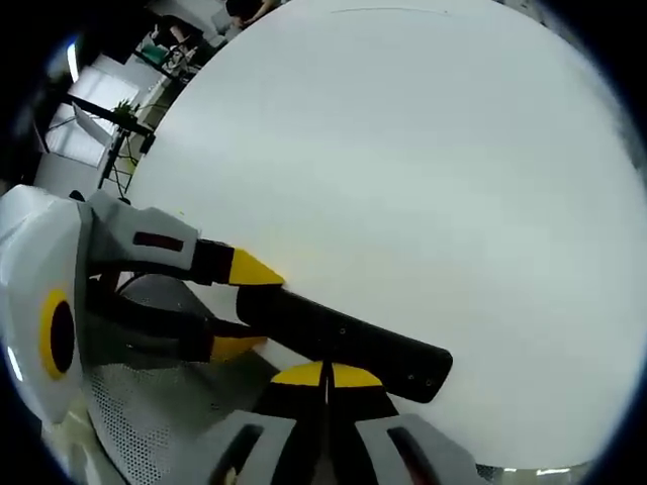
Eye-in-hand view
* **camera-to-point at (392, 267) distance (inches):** 5
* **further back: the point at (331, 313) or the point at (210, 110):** point at (210, 110)
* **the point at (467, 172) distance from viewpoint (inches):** 4
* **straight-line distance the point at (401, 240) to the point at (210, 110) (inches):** 14
